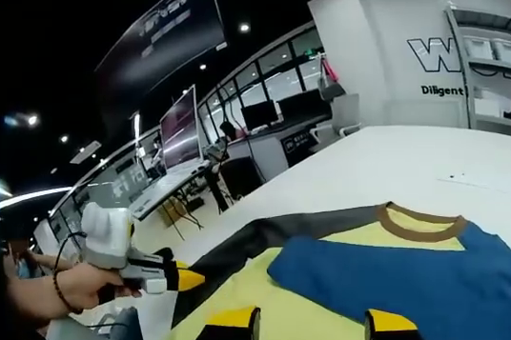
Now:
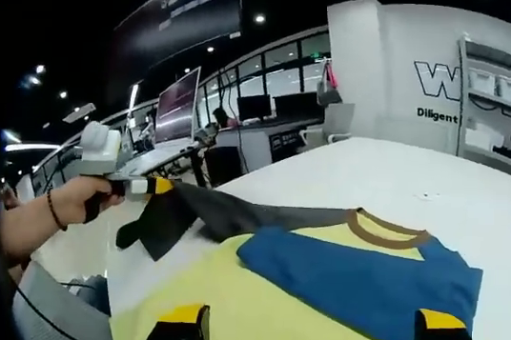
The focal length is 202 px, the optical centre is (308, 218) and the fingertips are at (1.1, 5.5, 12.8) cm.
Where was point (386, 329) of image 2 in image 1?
[437, 333]
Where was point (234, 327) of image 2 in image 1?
out of view
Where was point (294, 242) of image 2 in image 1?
[327, 250]
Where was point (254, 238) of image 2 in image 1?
[283, 252]
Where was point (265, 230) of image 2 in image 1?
[294, 241]
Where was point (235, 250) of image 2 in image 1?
[266, 267]
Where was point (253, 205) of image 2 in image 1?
[277, 217]
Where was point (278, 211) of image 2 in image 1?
[305, 219]
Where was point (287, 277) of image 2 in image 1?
[323, 290]
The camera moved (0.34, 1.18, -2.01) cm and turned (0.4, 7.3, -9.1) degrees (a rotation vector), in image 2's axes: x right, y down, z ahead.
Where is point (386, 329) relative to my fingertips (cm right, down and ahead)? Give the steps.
Match in image 1: (437, 333)
Lens distortion: too large to triangulate
Estimated depth ≈ 16.2 cm
Right of the camera ≈ 7.5 cm
Down from the camera ≈ 10.6 cm
Offset = (right, down, depth) − fingertips = (7.5, 10.6, 16.2) − (1.1, 5.5, 12.8) = (6.4, 5.1, 3.4) cm
Between the fingers? no
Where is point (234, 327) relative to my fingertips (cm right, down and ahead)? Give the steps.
Match in image 1: out of view, so can't triangulate
Estimated depth ≈ 17.6 cm
Right of the camera ≈ -7.6 cm
Down from the camera ≈ 11.2 cm
Offset = (right, down, depth) − fingertips = (-7.6, 11.2, 17.6) − (1.1, 5.5, 12.8) = (-8.7, 5.7, 4.8) cm
Between the fingers? no
